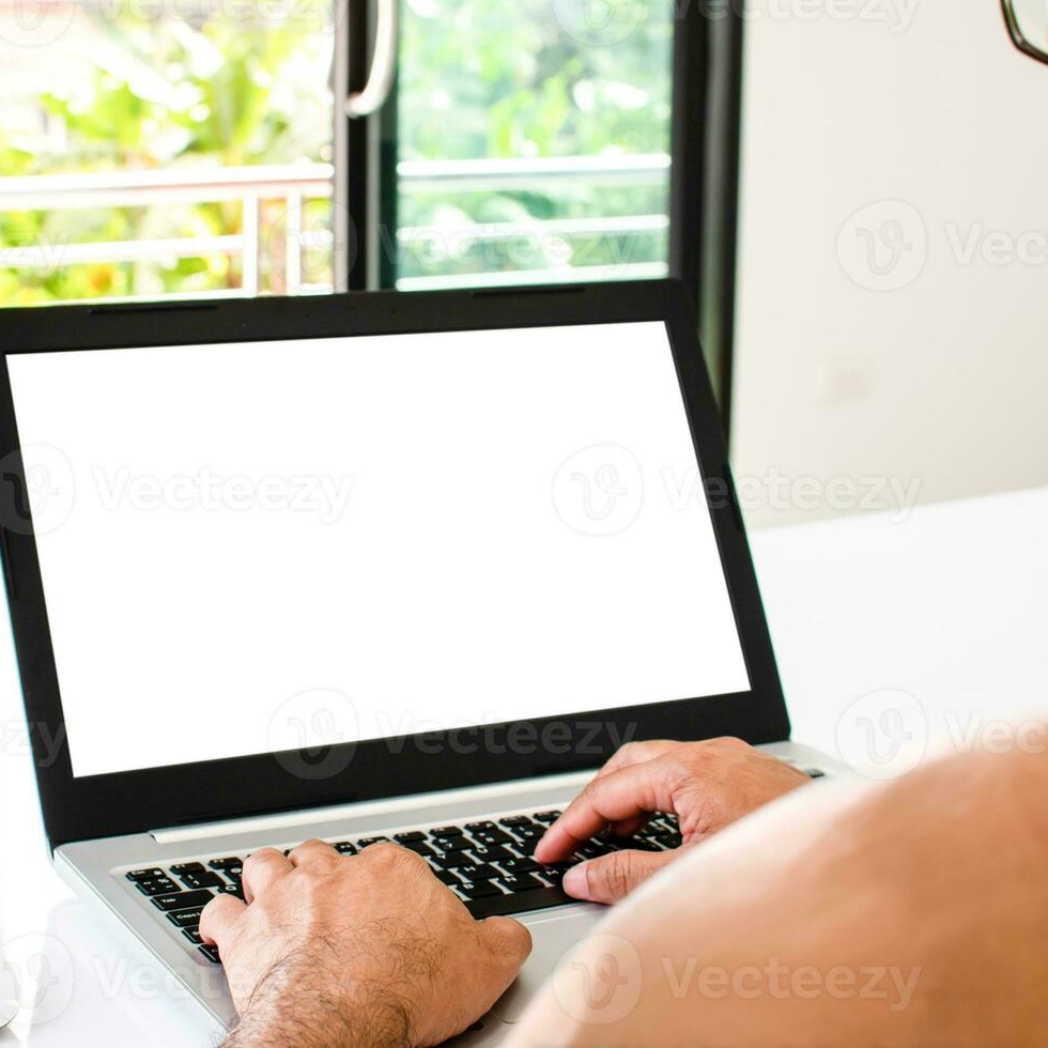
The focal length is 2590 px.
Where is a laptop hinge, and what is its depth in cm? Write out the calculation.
Position in the image: (363, 810)
Opposite edges: (155, 837), (591, 775)
Size in pixels = sqrt((591 - 155)^2 + (837 - 775)^2) = 440 px
Real size ≈ 19.8 cm
Distance from the camera = focal length * real size / size in pixels = 2590 * 19.8 / 440 = 116.5 cm
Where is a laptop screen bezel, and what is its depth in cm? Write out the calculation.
Position in the image: (366, 759)
Opposite edges: (1, 558), (749, 565)
Size in pixels = sqrt((749 - 1)^2 + (565 - 558)^2) = 748 px
Real size ≈ 34.5 cm
Distance from the camera = focal length * real size / size in pixels = 2590 * 34.5 / 748 = 119.5 cm
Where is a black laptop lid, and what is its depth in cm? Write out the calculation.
Position in the image: (360, 545)
Opposite edges: (2, 552), (744, 539)
Size in pixels = sqrt((744 - 2)^2 + (552 - 539)^2) = 742 px
Real size ≈ 34.7 cm
Distance from the camera = focal length * real size / size in pixels = 2590 * 34.7 / 742 = 121.1 cm
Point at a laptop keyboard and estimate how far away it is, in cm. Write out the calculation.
Position in the image: (446, 849)
Opposite edges: (125, 881), (677, 844)
Size in pixels = sqrt((677 - 125)^2 + (881 - 844)^2) = 553 px
Real size ≈ 23.6 cm
Distance from the camera = focal length * real size / size in pixels = 2590 * 23.6 / 553 = 110.5 cm
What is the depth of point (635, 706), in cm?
123.6
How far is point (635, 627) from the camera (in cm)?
124.8
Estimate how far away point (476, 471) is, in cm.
124.5
